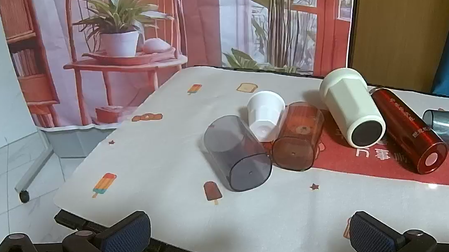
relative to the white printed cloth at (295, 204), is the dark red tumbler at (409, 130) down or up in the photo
up
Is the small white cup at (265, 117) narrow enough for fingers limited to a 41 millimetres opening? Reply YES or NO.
NO
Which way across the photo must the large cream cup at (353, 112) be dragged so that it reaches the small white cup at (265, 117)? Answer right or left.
left
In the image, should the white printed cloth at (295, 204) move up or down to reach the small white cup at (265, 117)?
up
